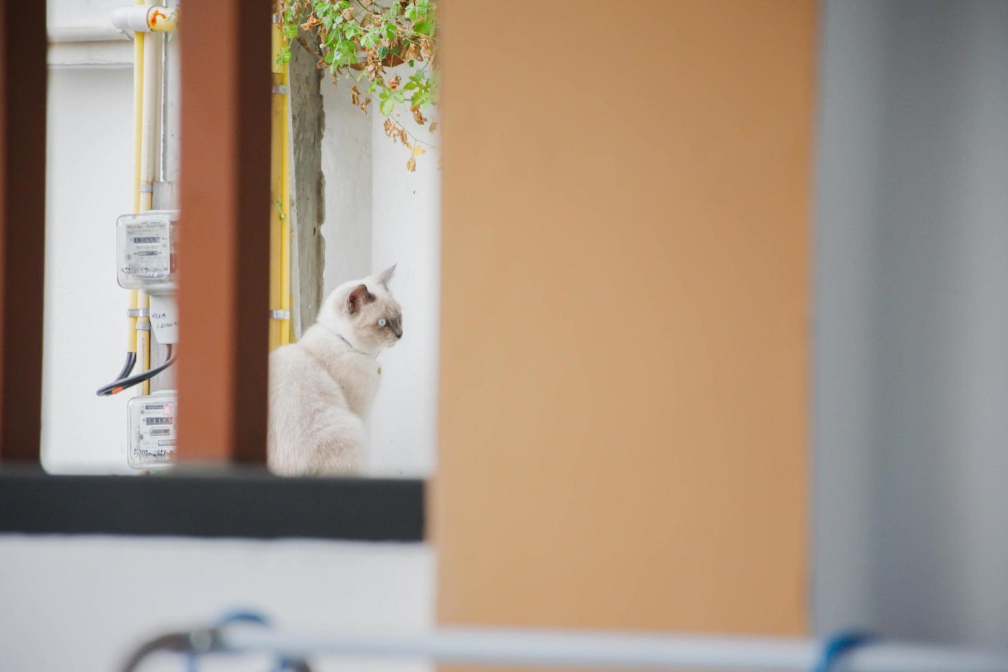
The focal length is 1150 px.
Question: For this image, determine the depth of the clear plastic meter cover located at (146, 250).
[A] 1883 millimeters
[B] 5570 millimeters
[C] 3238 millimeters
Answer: [A] 1883 millimeters

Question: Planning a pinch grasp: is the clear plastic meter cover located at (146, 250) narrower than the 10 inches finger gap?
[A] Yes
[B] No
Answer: [A] Yes

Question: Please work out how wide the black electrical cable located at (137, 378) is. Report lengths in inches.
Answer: 0.5 inches

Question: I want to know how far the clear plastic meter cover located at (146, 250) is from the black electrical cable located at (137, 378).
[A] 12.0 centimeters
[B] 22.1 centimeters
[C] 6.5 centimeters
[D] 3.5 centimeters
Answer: [B] 22.1 centimeters

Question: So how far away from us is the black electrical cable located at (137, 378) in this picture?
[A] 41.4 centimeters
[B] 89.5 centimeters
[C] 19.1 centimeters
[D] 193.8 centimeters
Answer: [D] 193.8 centimeters

